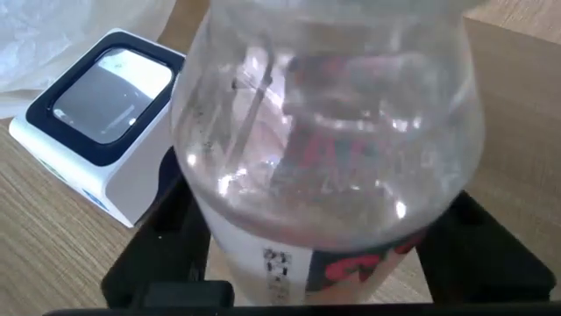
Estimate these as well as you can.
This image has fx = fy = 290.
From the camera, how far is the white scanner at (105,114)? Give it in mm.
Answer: 194 mm
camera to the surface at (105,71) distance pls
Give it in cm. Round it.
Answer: 22 cm
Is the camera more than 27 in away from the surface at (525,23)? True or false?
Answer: false
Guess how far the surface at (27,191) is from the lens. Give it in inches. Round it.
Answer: 9 in
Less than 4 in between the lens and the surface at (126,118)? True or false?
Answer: false
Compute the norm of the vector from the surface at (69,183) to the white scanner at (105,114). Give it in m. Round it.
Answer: 0.06 m
